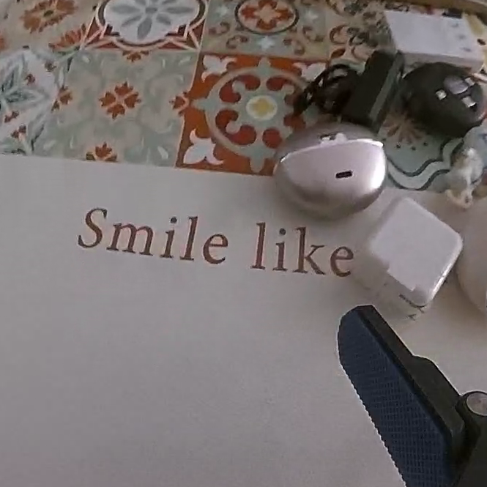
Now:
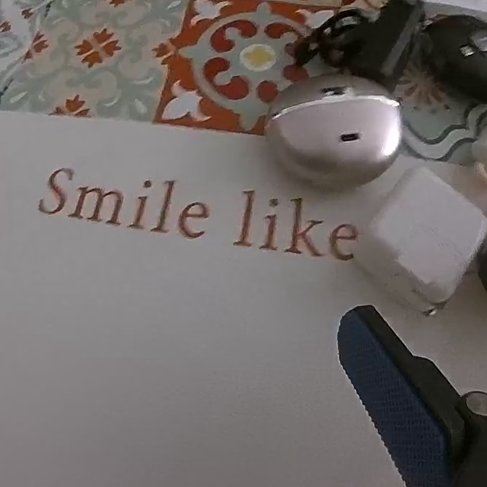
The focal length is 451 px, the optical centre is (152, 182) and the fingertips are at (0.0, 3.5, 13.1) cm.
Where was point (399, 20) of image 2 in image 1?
[382, 71]
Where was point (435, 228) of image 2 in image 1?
[418, 246]
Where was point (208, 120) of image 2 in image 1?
[222, 164]
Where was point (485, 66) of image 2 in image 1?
[457, 107]
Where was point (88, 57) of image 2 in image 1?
[112, 109]
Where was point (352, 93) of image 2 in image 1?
[344, 137]
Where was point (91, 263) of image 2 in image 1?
[125, 289]
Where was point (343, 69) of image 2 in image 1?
[336, 116]
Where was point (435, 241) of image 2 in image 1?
[418, 257]
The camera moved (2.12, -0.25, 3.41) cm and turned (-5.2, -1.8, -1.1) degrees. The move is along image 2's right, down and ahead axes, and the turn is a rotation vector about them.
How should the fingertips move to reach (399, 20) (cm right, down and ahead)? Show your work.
In image 1: (382, 71)
Lens distortion: too large to triangulate
Depth ≈ 19.5 cm
Right of the camera ≈ 12.6 cm
Down from the camera ≈ -8.3 cm
Offset = (right, down, depth) − fingertips = (12.6, -8.3, 19.5) − (0.0, 3.5, 13.1) = (12.6, -11.8, 6.4) cm
Between the fingers? no
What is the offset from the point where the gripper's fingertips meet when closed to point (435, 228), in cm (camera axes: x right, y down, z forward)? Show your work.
In image 1: (418, 246)
Lens distortion: too large to triangulate
Depth ≈ 14.5 cm
Right of the camera ≈ 10.6 cm
Down from the camera ≈ 1.7 cm
Offset = (right, down, depth) − fingertips = (10.6, 1.7, 14.5) − (0.0, 3.5, 13.1) = (10.6, -1.8, 1.4) cm
Between the fingers? no
